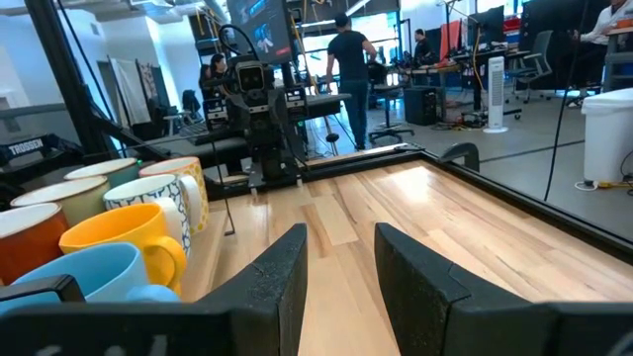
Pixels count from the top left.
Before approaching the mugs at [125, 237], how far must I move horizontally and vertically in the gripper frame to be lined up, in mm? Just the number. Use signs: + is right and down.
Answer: [-172, 84]
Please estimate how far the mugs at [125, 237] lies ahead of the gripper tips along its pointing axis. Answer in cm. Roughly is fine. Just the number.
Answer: 14
